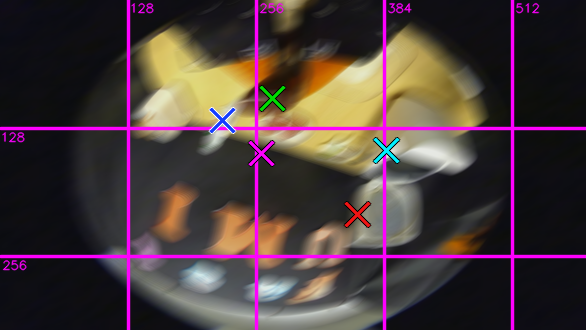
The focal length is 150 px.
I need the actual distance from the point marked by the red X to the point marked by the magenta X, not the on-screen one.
~58.9 centimetres.

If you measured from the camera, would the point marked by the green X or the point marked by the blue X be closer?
The point marked by the green X.

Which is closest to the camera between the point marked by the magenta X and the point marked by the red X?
The point marked by the red X.

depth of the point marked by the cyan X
~29.3 centimetres.

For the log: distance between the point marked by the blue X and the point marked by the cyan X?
~47.1 centimetres.

